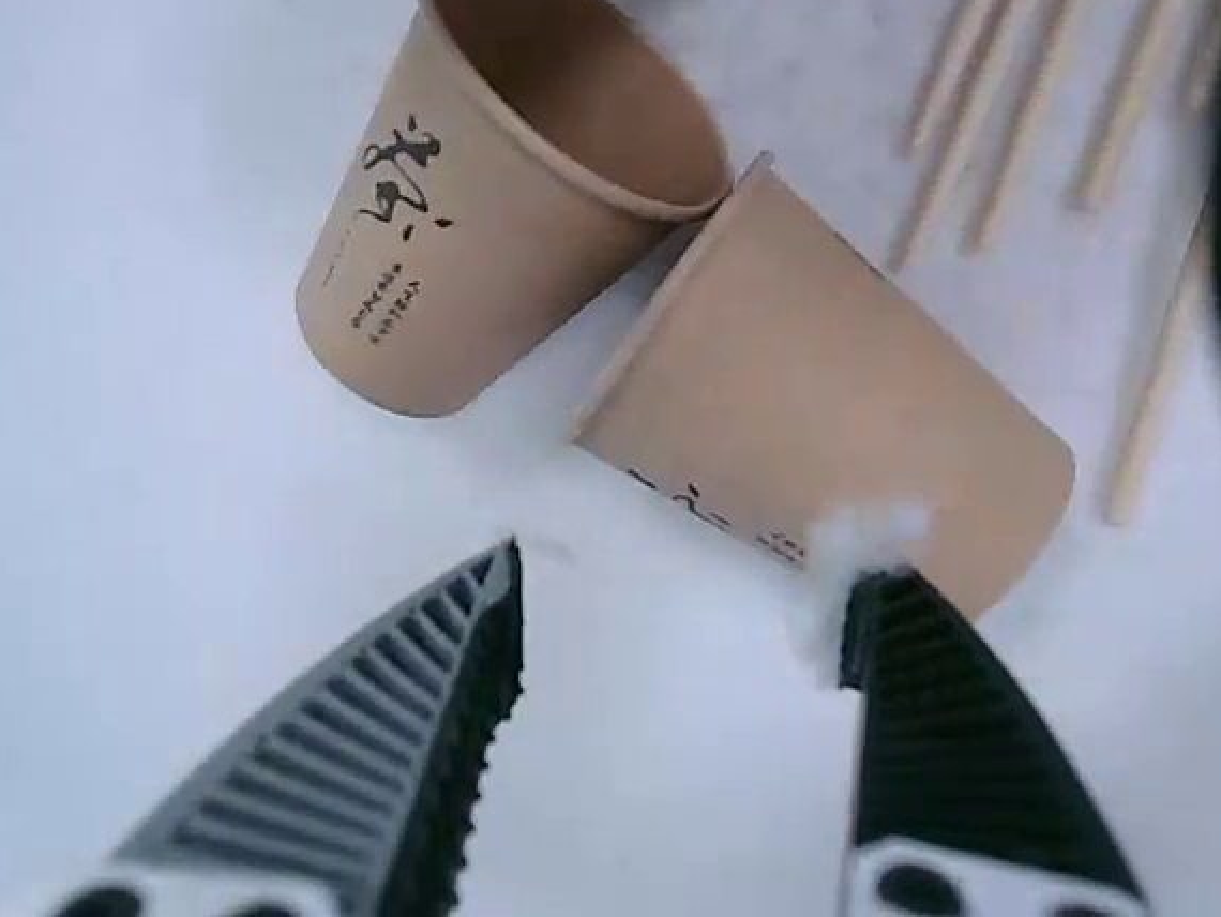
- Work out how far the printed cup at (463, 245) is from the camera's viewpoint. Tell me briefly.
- Depth: 7.2 inches.
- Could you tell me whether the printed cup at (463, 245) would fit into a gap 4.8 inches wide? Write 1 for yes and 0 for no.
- 1
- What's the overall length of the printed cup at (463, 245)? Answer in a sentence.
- That's around 3.8 inches.
